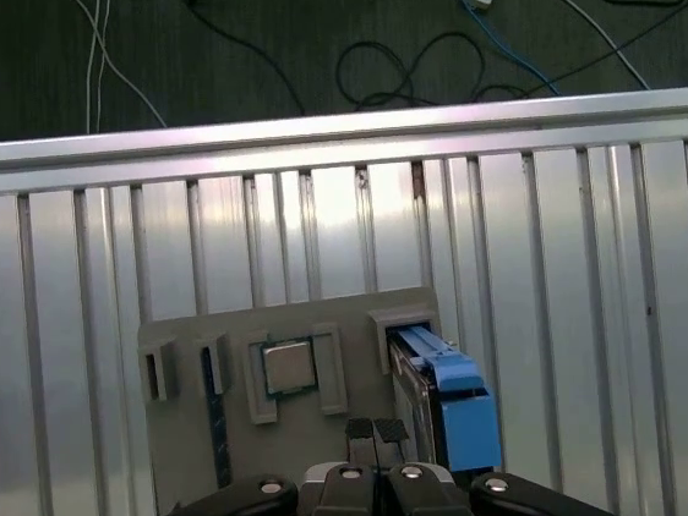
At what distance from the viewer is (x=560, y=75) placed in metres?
1.210

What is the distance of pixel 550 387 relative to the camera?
0.347 m

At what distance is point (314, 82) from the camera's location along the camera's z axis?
3.909 ft

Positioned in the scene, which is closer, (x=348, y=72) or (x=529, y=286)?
(x=529, y=286)

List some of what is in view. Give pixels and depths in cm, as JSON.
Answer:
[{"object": "disk", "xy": [453, 399], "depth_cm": 18.6}, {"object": "floor", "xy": [393, 65], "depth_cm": 119.7}, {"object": "small silver chip", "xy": [285, 367], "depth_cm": 32.2}]

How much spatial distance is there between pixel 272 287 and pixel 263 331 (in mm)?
32

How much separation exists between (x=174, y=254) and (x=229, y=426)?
12.4 centimetres

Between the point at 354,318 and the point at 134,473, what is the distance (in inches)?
7.46

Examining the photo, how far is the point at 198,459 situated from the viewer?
329mm

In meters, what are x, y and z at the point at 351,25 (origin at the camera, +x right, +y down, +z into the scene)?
(0.020, -0.578, 1.193)

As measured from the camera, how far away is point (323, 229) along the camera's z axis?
1.128 ft

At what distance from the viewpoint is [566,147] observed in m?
0.350

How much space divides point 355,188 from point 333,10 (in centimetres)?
101.7

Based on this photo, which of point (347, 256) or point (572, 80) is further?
point (572, 80)

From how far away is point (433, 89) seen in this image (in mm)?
1201

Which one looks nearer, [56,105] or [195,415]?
[195,415]

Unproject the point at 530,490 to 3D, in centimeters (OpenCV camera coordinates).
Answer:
(4.2, 5.3, 10.9)

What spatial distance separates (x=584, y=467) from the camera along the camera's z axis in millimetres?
345
